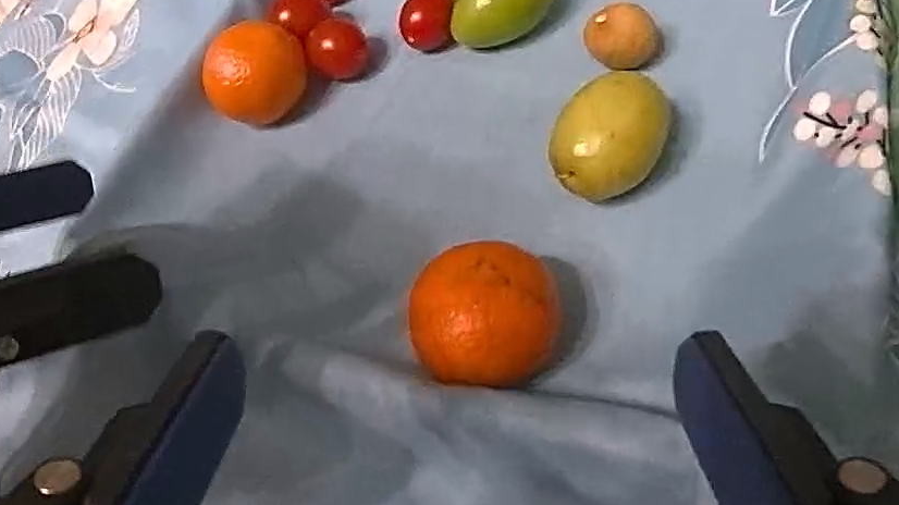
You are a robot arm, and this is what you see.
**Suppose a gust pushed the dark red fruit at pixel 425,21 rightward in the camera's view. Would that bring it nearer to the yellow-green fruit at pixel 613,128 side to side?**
Yes.

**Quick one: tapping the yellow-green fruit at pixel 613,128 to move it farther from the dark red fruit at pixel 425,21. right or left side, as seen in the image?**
Left.

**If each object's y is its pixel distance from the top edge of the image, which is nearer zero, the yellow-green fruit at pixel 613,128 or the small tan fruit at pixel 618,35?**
The small tan fruit.

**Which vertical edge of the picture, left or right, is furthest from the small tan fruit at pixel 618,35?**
Left.

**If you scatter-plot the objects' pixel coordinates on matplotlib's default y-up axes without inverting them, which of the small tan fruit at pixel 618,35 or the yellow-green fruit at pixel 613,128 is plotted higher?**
The yellow-green fruit.

